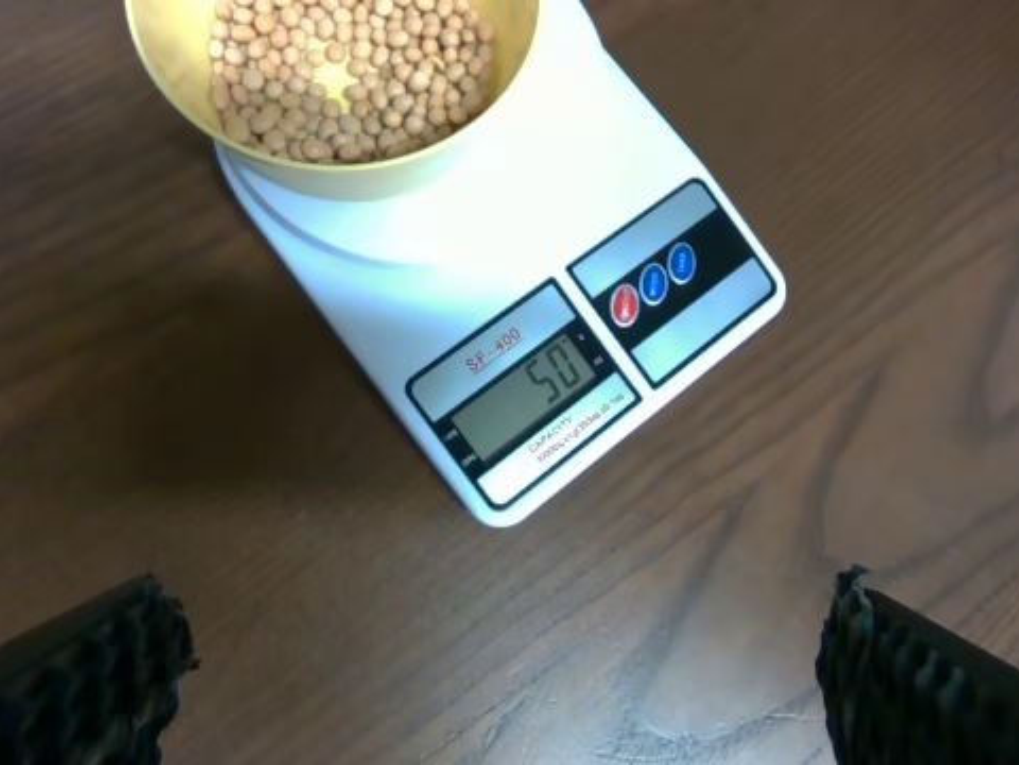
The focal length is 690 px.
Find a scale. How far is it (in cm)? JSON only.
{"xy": [536, 290], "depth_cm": 24.7}
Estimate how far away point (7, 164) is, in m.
0.26
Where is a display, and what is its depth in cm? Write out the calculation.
Position in the image: (550, 379)
Endpoints: (467, 442), (581, 354)
Apparent span = √((581 - 467)² + (442 - 354)²) = 144 px
True span ≈ 5.2 cm
Distance from the camera = focal length × true span / apparent span = 690 × 5.2 / 144 = 24.9 cm
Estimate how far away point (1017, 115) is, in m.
0.32
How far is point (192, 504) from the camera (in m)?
0.24
